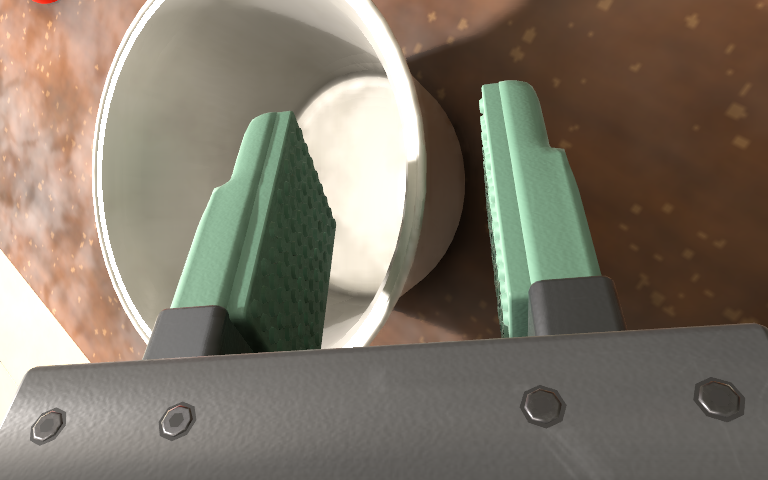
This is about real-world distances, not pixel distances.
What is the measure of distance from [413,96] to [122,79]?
115 mm

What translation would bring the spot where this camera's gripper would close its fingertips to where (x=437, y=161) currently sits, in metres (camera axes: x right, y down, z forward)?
(0.012, -0.005, 0.035)

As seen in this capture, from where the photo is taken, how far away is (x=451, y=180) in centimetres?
18.2

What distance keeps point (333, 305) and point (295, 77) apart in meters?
0.092

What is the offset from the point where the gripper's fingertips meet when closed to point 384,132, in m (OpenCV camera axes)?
(-0.003, -0.025, 0.091)

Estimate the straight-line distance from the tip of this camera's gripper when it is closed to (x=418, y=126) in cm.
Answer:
1.0

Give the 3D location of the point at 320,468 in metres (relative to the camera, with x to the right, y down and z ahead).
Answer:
(-0.007, 0.025, 0.061)

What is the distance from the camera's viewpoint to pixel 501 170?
9.6cm

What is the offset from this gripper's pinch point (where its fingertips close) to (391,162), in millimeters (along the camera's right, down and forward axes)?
(-1, -13, 90)

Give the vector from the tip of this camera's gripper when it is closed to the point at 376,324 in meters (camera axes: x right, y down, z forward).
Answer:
(-0.005, 0.039, 0.009)

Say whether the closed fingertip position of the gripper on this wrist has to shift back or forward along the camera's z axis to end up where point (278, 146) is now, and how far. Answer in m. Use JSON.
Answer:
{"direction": "back", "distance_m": 0.019}

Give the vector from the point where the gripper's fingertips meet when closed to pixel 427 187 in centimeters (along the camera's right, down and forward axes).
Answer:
(0.8, 0.3, 2.5)

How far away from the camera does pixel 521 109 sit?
0.341 ft

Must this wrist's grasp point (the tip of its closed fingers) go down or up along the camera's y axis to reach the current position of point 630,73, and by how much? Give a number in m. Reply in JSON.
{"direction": "up", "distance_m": 0.035}

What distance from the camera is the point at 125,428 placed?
0.225ft

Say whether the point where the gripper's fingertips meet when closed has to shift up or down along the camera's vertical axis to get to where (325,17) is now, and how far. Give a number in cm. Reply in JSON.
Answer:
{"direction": "up", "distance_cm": 5.2}

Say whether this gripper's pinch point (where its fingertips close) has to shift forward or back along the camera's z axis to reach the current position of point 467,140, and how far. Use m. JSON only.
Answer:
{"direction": "forward", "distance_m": 0.075}

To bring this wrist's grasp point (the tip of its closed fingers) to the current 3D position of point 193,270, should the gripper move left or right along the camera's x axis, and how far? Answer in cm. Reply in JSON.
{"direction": "left", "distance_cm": 3.5}

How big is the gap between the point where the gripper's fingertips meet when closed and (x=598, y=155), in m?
0.085

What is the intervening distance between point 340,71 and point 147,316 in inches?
4.62
